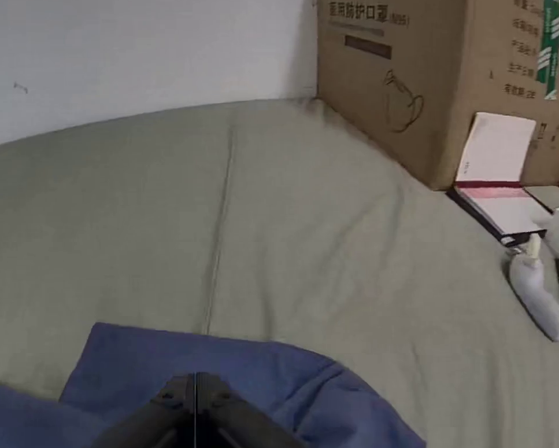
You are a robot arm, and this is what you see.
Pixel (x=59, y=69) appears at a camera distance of 29 inches.
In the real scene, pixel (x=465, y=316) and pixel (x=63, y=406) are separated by 17 inches, point to point.
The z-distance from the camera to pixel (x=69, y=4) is 26 inches.
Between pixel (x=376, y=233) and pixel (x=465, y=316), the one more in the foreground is pixel (x=465, y=316).
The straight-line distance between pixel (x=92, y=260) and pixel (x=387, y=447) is 16 inches.
